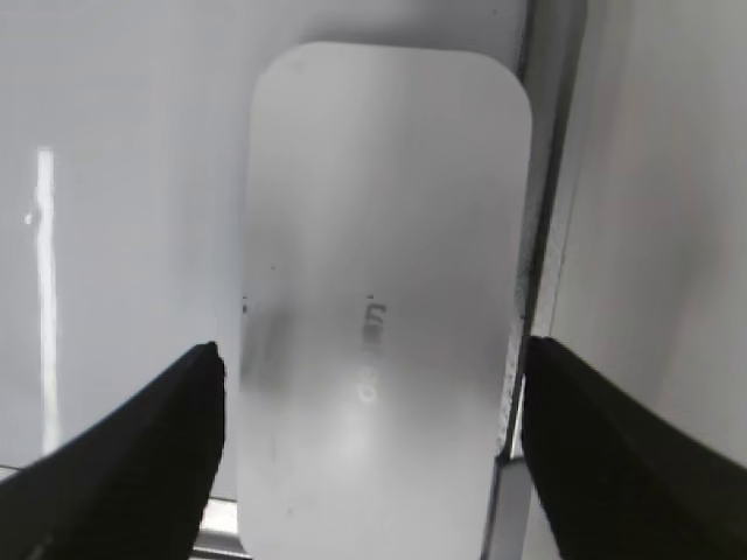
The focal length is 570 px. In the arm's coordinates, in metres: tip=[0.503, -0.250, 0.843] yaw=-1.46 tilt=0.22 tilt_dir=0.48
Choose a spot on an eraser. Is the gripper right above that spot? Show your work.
Eraser: at (385, 293)
Where the gripper would land: (374, 351)
Error right in the image ~ 0.003 m
Error up in the image ~ 0.014 m
Image right, in the arm's axes = (cos(yaw), sin(yaw)) = (cos(-1.46), sin(-1.46)) = (0.111, -0.994)
Image up, in the arm's axes = (-sin(yaw), cos(yaw)) = (0.994, 0.111)
Move = error right * image right + error up * image up = 0.003 * (0.111, -0.994) + 0.014 * (0.994, 0.111) = (0.014, -0.001) m
New position = tip + move = (0.503, -0.250) + (0.014, -0.001) = (0.517, -0.251) m
Distance to move = sqrt(0.014**2 + (-0.001)**2) = 0.014 m
Lined up (within 0.02 m)? 0.014 < 0.02, so yes
